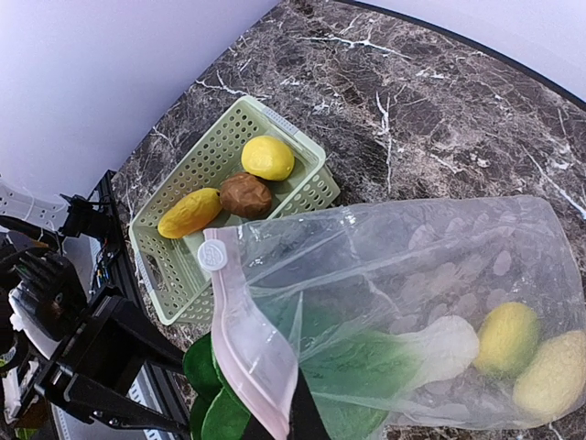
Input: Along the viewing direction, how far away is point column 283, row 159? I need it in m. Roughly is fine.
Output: 0.43 metres
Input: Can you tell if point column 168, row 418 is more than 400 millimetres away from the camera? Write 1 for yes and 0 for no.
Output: 0
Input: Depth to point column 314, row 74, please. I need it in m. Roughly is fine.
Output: 0.51 metres
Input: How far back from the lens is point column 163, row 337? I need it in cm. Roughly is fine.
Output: 19 centimetres
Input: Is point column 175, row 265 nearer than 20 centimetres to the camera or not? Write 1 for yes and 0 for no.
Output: 0
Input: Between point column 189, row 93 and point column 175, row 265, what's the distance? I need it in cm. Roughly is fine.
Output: 45 centimetres
